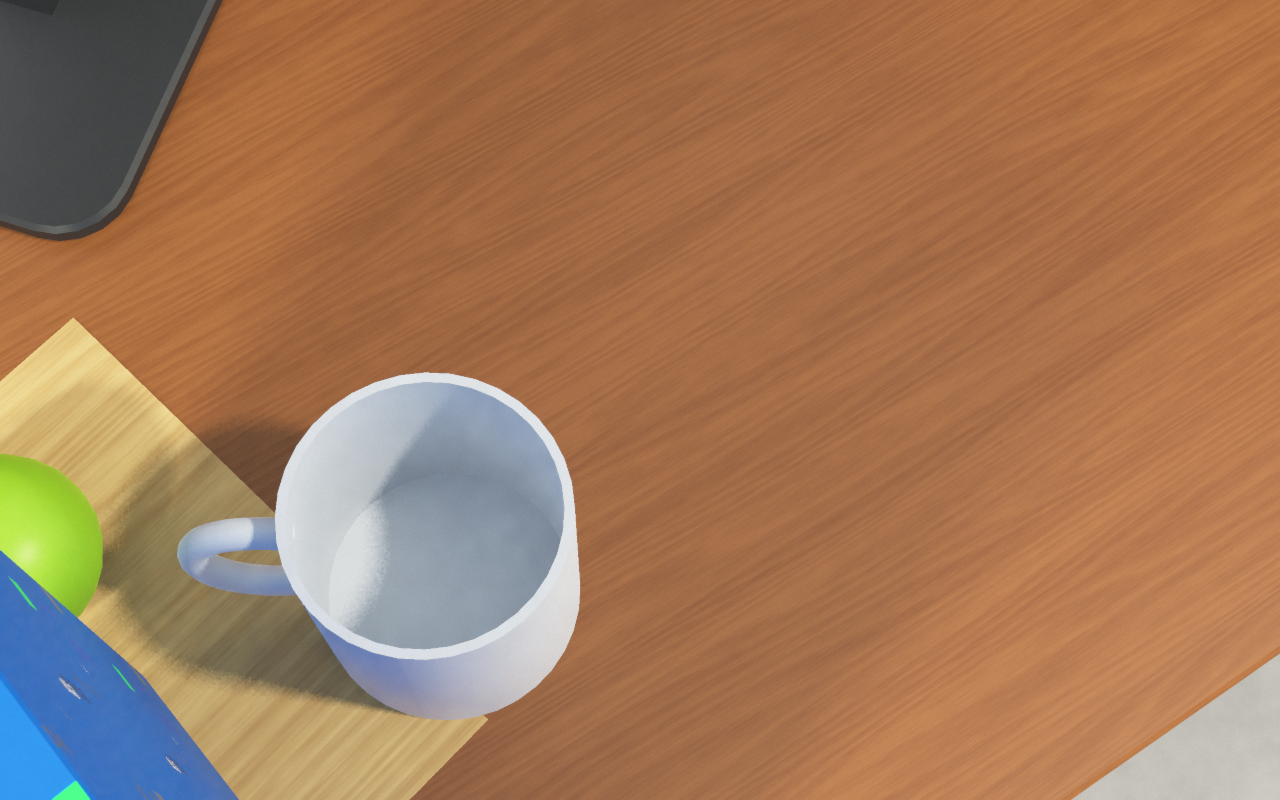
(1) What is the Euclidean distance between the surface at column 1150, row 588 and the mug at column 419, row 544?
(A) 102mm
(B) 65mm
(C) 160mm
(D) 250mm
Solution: (D) 250mm
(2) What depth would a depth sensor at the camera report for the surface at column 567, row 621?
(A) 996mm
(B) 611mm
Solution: (B) 611mm
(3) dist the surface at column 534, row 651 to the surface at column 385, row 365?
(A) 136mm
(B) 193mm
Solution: (A) 136mm
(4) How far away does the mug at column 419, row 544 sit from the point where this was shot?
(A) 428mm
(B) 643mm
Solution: (B) 643mm
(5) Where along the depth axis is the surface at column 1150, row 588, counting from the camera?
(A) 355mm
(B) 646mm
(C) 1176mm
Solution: (B) 646mm
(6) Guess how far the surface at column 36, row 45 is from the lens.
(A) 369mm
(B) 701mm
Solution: (B) 701mm
